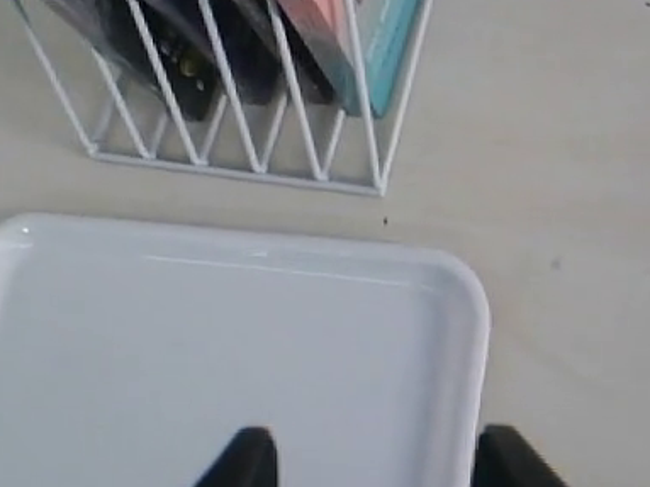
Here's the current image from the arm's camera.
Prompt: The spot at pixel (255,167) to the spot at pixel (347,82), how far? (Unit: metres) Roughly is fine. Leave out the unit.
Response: 0.07

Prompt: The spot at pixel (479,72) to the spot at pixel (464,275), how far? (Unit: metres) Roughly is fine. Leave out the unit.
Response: 0.10

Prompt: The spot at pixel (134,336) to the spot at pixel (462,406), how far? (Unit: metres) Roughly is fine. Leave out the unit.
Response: 0.16

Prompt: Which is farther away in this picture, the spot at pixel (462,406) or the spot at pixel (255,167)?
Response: spot at pixel (255,167)

